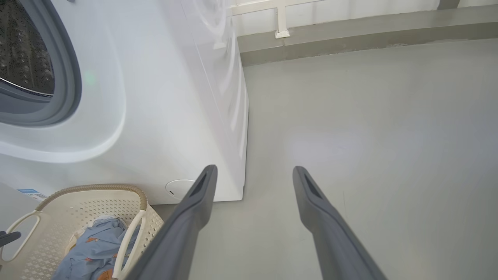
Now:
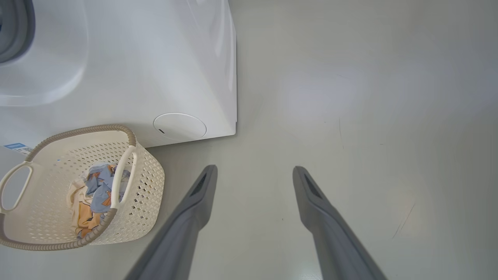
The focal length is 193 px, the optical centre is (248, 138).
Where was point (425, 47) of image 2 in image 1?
[423, 125]
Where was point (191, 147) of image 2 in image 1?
hidden
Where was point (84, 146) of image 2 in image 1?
[94, 200]
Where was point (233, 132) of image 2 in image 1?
[240, 197]
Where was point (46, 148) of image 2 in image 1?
[57, 199]
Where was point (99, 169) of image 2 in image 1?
[103, 221]
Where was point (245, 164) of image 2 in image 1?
[249, 233]
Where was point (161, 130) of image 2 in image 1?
[171, 192]
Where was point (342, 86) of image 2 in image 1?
[346, 158]
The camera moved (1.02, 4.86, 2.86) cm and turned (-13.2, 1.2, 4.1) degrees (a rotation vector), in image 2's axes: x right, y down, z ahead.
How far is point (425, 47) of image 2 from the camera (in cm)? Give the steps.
In image 1: (423, 125)
Lens distortion: too large to triangulate
Estimated depth ~ 48.7 cm
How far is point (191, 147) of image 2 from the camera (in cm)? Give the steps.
In image 1: hidden, so can't triangulate
Estimated depth ~ 48.0 cm
